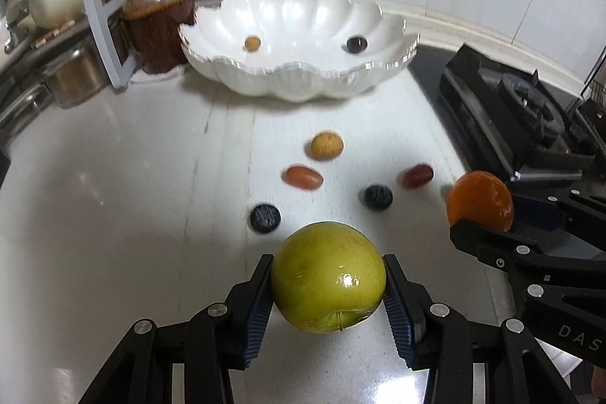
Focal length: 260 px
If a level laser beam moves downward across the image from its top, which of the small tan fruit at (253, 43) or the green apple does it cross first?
the small tan fruit
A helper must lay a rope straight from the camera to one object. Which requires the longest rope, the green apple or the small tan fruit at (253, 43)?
the small tan fruit
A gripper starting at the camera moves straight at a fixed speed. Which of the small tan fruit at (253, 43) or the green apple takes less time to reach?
the green apple
